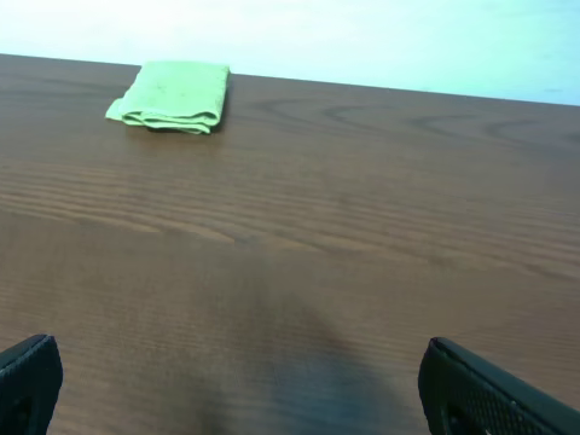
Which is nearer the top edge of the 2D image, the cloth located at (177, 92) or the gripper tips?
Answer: The cloth located at (177, 92) is closer to the top edge than the gripper tips.
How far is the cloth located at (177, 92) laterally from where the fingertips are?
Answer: Roughly 2.9 inches to the left for the cloth located at (177, 92).
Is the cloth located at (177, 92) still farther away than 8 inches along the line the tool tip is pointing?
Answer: yes
